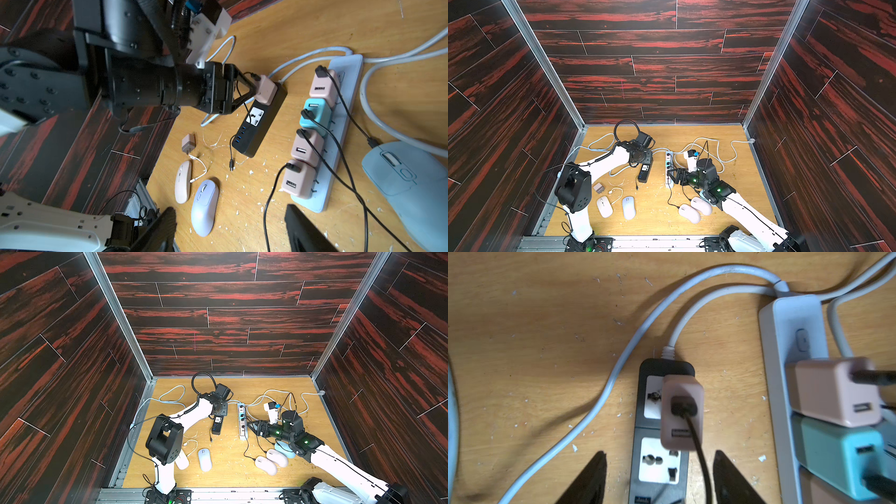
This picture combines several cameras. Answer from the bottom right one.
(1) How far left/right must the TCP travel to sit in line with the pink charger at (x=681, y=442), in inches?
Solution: right 0.6 in
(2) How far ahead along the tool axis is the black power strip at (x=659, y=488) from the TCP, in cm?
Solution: approximately 2.5 cm
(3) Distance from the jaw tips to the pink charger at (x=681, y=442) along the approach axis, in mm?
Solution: approximately 12 mm
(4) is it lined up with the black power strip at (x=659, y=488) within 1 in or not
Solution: no
